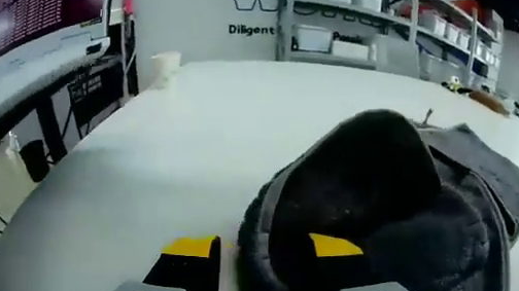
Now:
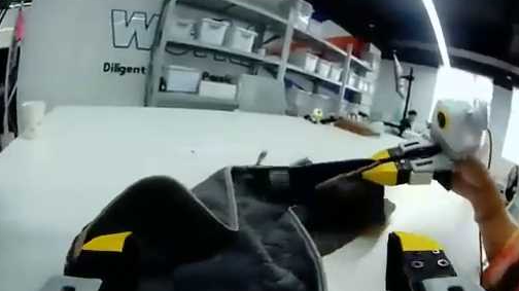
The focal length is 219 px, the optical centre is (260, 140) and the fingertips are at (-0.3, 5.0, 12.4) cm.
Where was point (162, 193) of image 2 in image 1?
[390, 129]
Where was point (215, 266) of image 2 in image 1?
[427, 226]
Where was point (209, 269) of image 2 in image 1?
[420, 229]
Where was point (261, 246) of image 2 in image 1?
[469, 204]
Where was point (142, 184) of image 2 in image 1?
[366, 117]
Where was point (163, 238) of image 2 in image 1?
[374, 188]
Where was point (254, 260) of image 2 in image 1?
[467, 220]
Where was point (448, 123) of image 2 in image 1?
out of view
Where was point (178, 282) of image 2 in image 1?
[385, 245]
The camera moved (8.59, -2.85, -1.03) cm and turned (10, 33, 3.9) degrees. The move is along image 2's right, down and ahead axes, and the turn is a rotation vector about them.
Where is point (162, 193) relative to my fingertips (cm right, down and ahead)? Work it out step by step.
Match in image 1: (390, 129)
Lens distortion: too large to triangulate
Depth ≈ 17.0 cm
Right of the camera ≈ -8.4 cm
Down from the camera ≈ 4.5 cm
Offset = (right, down, depth) − fingertips = (-8.4, 4.5, 17.0) − (-0.3, 5.0, 12.4) = (-8.1, -0.5, 4.6) cm
Is that point where the fingertips would close? no
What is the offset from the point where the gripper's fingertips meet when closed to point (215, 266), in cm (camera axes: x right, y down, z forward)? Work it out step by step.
Match in image 1: (427, 226)
Lens distortion: too large to triangulate
Depth ≈ 16.3 cm
Right of the camera ≈ -3.9 cm
Down from the camera ≈ 10.9 cm
Offset = (right, down, depth) − fingertips = (-3.9, 10.9, 16.3) − (-0.3, 5.0, 12.4) = (-3.6, 5.9, 3.9) cm
Is that point where the fingertips would close? no
